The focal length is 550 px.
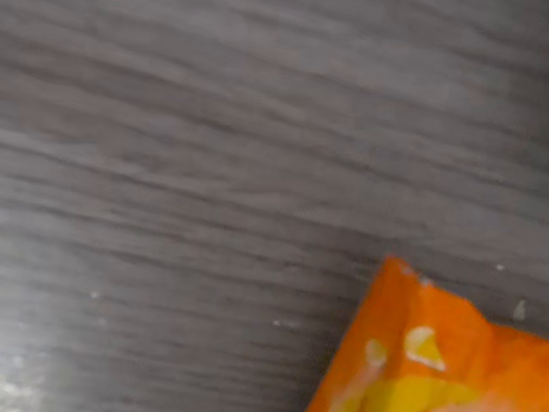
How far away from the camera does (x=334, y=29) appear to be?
0.085 meters

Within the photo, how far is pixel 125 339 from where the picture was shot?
8.7 cm

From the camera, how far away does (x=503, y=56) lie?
9.0cm

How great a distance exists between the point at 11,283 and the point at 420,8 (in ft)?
0.238

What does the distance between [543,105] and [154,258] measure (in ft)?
0.218

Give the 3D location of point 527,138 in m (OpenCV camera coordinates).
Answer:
(0.041, -0.009, 0.092)

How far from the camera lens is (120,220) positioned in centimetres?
8.4

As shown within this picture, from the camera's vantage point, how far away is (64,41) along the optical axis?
80mm

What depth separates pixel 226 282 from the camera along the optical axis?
88mm

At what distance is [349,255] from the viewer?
9.1 centimetres

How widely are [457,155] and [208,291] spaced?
0.149ft

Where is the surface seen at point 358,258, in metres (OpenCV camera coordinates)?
(0.014, 0.009, 0.091)

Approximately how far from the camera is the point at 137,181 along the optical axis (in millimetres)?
84

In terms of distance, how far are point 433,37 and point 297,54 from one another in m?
0.021

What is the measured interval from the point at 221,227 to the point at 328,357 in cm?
2.9

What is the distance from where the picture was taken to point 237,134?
0.279ft

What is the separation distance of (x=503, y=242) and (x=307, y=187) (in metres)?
0.036

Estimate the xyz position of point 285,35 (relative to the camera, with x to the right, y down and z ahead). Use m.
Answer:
(0.001, -0.022, 0.084)
